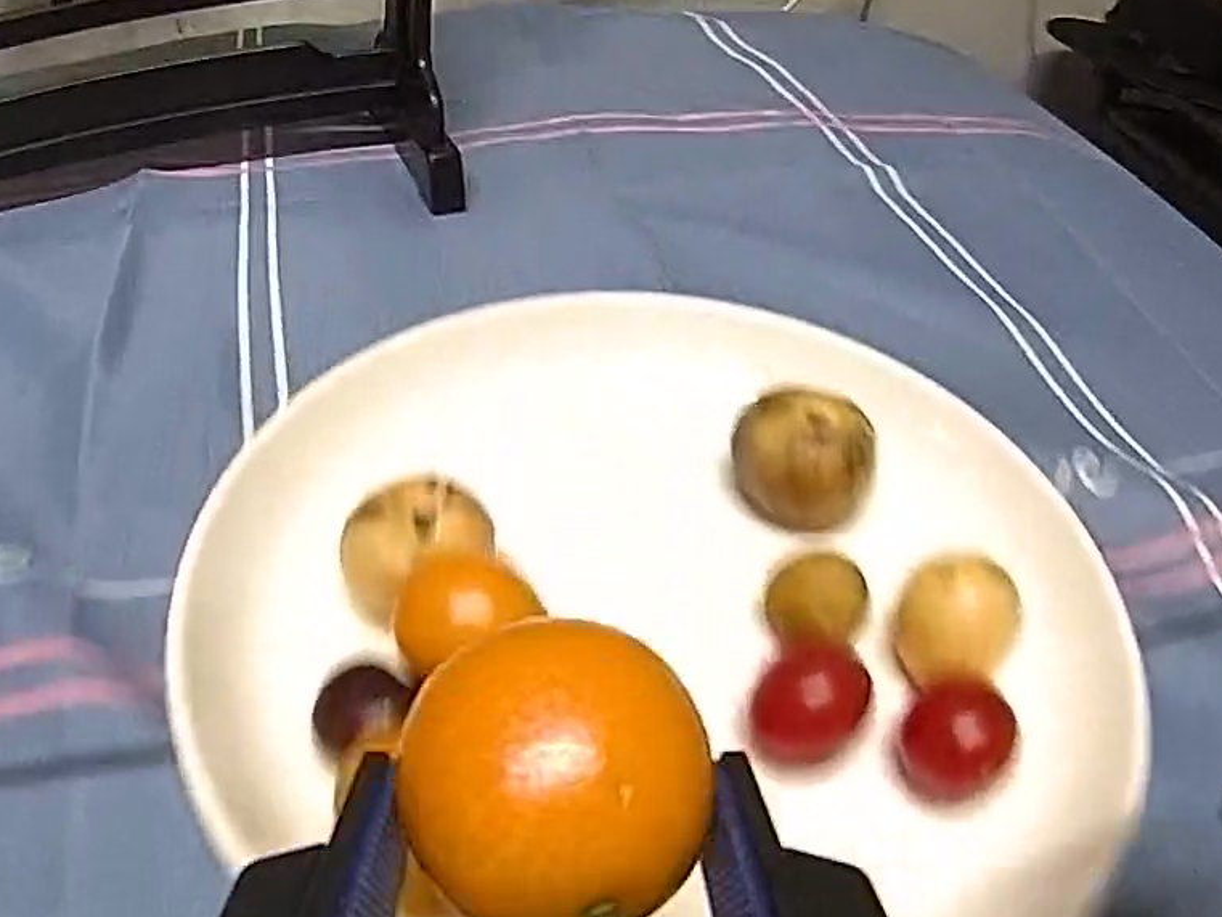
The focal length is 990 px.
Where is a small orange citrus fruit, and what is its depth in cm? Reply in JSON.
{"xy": [553, 755], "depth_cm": 10.1}
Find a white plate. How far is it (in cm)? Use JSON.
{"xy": [590, 415], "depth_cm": 32.0}
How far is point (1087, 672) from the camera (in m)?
0.241
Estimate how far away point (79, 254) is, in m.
0.394
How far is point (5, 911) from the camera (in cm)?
19.9
